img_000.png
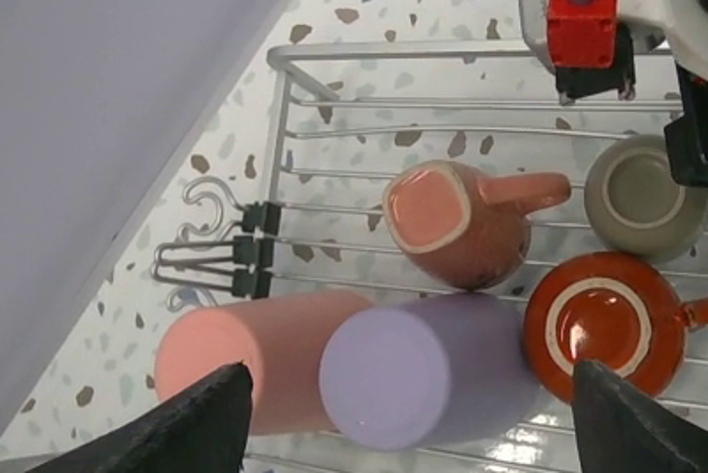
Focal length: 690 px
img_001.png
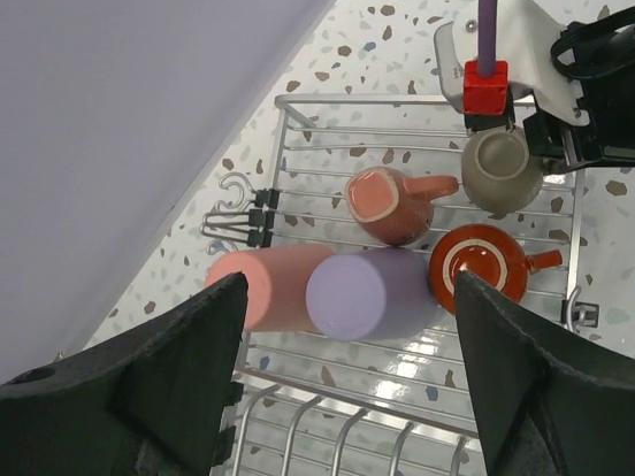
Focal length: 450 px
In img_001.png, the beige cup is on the right.
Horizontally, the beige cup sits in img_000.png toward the right.
